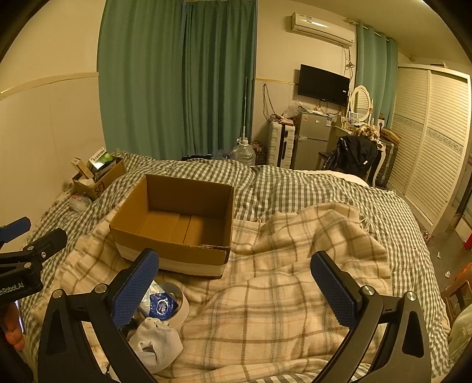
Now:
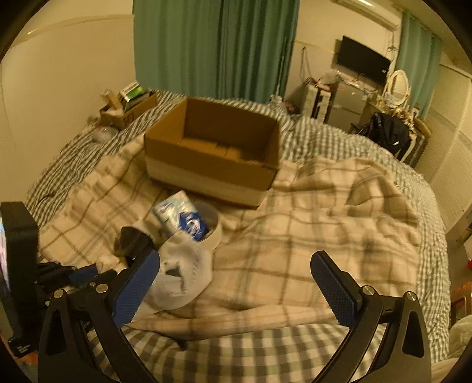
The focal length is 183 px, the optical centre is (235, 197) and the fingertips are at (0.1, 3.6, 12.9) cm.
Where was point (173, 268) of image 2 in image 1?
[148, 346]
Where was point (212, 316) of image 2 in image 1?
[186, 376]
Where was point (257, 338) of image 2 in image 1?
out of view
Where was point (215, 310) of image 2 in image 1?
[188, 371]
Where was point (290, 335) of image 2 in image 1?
out of view
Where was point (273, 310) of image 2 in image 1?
[233, 369]
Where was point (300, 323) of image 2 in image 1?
[259, 377]
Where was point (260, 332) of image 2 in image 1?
out of view
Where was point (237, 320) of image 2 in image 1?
[204, 379]
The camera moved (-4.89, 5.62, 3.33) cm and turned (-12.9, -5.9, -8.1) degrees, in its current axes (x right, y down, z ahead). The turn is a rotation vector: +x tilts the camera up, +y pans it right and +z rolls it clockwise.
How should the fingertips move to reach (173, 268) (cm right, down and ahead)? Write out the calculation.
In image 1: (148, 346)
Lens distortion: too large to triangulate
Estimated depth ≈ 14.3 cm
Right of the camera ≈ -5.4 cm
Down from the camera ≈ 6.1 cm
Offset = (right, down, depth) − fingertips = (-5.4, 6.1, 14.3) − (0.1, 3.6, 12.9) = (-5.5, 2.5, 1.4) cm
If I closed now, would that point be between the fingertips? no
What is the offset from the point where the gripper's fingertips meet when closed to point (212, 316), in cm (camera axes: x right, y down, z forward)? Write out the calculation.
In image 1: (186, 376)
Lens distortion: too large to triangulate
Estimated depth ≈ 14.9 cm
Right of the camera ≈ -2.2 cm
Down from the camera ≈ 11.5 cm
Offset = (right, down, depth) − fingertips = (-2.2, 11.5, 14.9) − (0.1, 3.6, 12.9) = (-2.3, 7.9, 2.0) cm
If I closed now, would that point be between the fingertips? no
